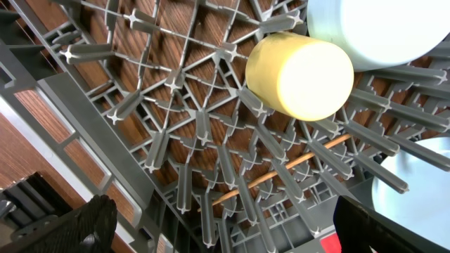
Q: Give me the range from the camera to the yellow cup. In centimeters, please. A rough figure will do. Return JSON.
A: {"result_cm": 16}
Q: alignment move for the yellow cup, in centimeters? A rough figure will do. Return JSON. Use signs: + is right and down.
A: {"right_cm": 5, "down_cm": -4}
